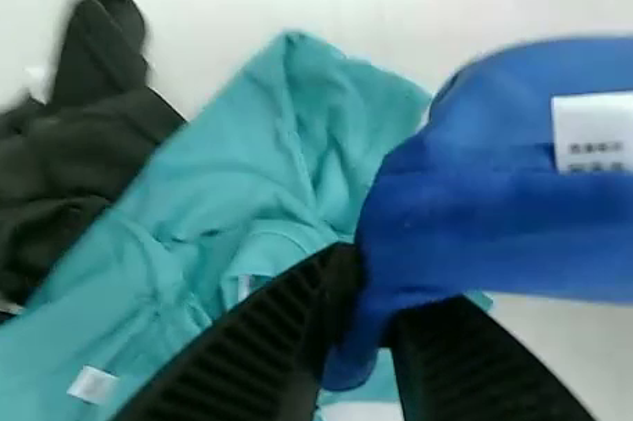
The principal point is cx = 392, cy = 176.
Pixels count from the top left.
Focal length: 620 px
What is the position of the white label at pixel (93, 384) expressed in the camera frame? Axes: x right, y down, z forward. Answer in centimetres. (-12.9, 9.0, 27.1)
